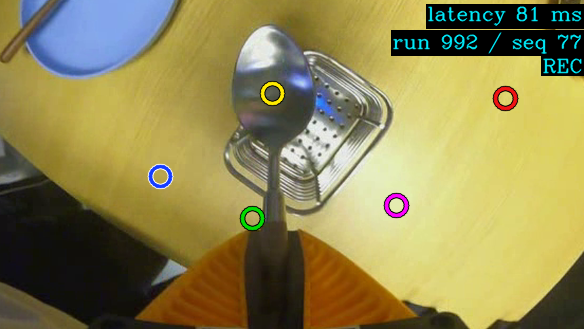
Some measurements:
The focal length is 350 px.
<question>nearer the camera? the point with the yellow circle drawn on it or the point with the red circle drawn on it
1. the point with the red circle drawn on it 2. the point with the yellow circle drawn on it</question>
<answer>2.</answer>
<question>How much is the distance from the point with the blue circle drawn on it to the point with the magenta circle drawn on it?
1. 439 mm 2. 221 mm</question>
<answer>2.</answer>
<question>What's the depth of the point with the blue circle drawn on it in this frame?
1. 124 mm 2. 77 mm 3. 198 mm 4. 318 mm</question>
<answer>4.</answer>
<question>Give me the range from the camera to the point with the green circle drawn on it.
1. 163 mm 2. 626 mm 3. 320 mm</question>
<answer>3.</answer>
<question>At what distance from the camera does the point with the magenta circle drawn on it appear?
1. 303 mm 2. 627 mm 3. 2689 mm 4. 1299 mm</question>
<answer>1.</answer>
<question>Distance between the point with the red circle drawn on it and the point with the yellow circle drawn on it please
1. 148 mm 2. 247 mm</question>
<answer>2.</answer>
